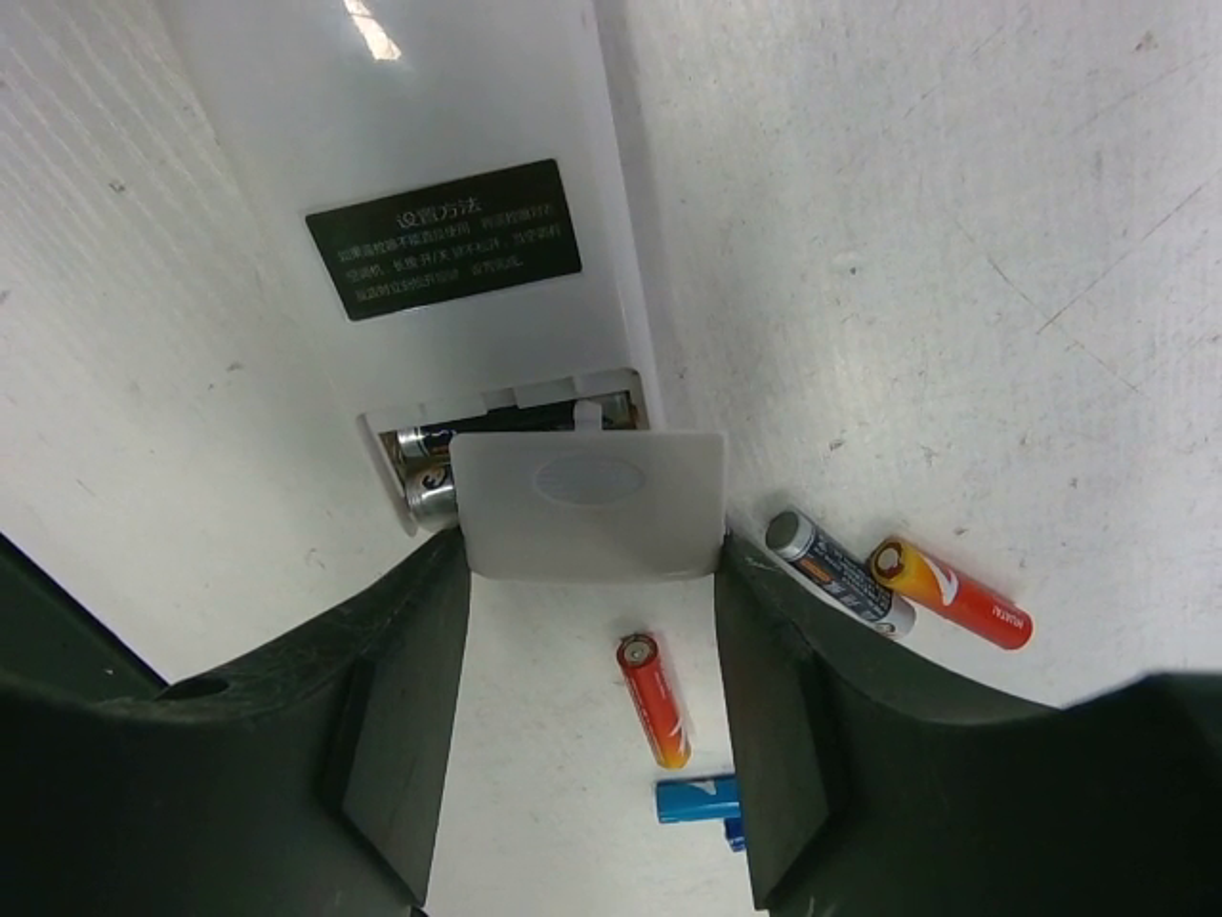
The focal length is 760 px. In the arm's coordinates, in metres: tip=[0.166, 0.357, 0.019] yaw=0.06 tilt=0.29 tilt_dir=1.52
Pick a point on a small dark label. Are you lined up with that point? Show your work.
Small dark label: at (493, 230)
Where the gripper would land: (592, 550)
Error right in the image ≈ -0.013 m
Error up in the image ≈ 0.065 m
Image right, in the arm's axes = (cos(yaw), sin(yaw)) = (cos(0.06), sin(0.06)) = (0.998, 0.060)
Image up, in the arm's axes = (-sin(yaw), cos(yaw)) = (-0.060, 0.998)
Move = error right × image right + error up × image up = -0.013 × (0.998, 0.060) + 0.065 × (-0.060, 0.998) = (-0.017, 0.064) m
Goal = tip + move = (0.166, 0.357) + (-0.017, 0.064) = (0.149, 0.421) m
Length of the move = √((-0.017)² + 0.064²) = 0.066 m
Lined up (within 0.02 m)? 0.066 ≥ 0.02, so no
